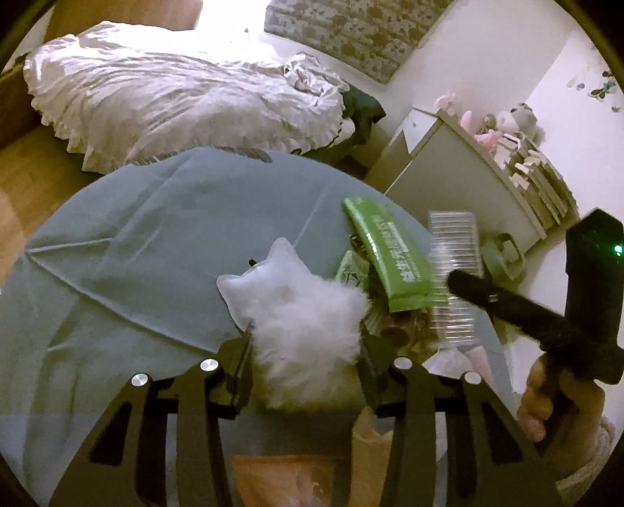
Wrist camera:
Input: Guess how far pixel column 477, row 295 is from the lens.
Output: 12.4 centimeters.
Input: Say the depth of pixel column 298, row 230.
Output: 20.6 centimeters.
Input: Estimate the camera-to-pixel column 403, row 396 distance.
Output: 6.3 centimeters.
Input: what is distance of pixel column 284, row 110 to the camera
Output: 57.7 centimeters.
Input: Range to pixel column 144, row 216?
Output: 13.3 centimeters.
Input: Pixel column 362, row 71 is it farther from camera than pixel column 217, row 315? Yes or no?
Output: Yes.
